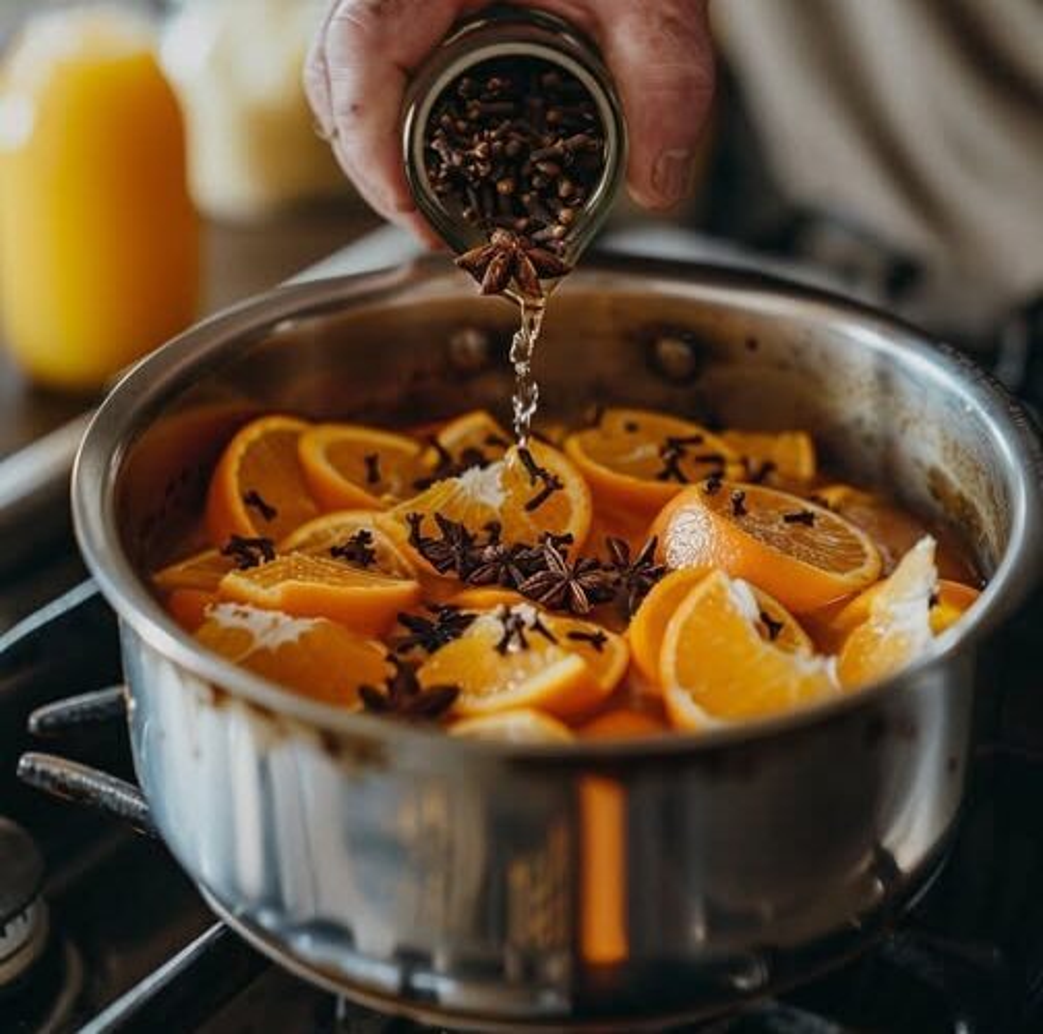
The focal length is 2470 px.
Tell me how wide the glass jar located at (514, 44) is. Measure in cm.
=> 5.7 centimeters
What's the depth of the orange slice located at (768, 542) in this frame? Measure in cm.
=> 64.8 centimeters
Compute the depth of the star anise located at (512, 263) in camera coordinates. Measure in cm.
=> 64.6 centimeters
